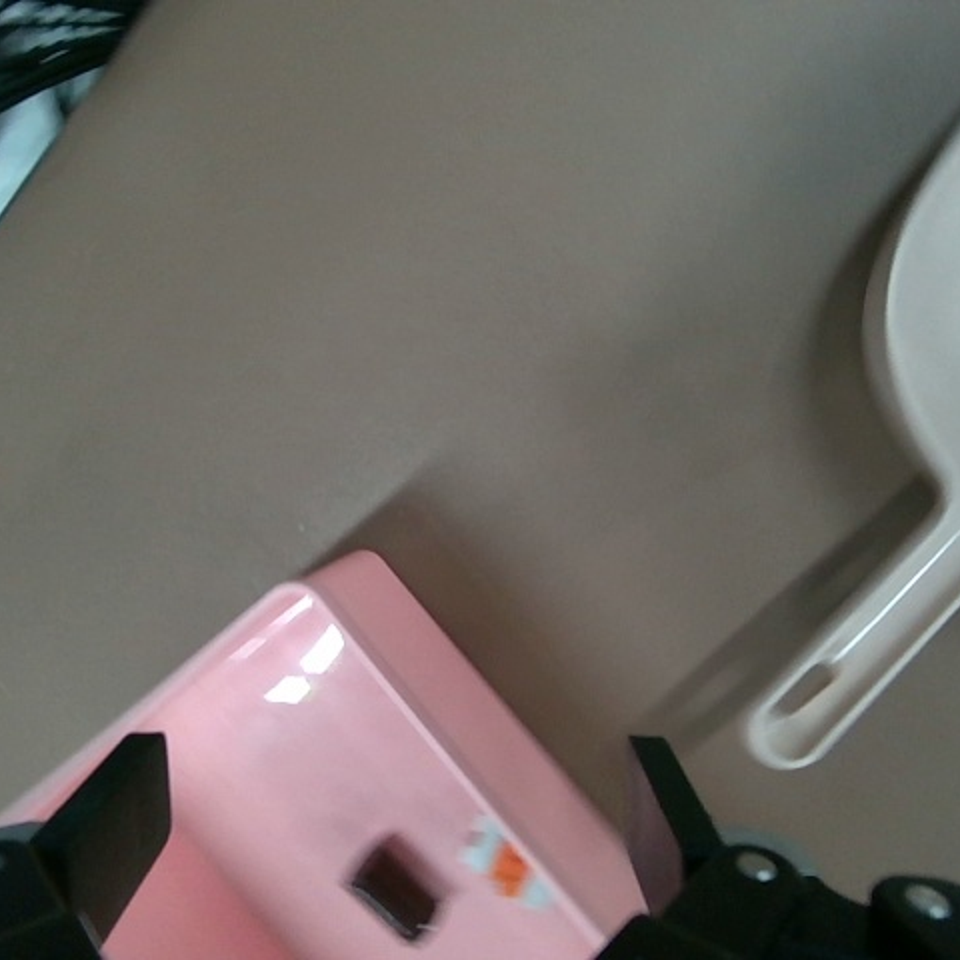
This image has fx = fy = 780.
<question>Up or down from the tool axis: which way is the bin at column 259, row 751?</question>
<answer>down</answer>
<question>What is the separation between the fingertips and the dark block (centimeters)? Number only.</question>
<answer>32</answer>
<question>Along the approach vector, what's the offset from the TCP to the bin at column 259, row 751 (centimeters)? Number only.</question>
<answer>28</answer>
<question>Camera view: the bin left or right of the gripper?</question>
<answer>left</answer>
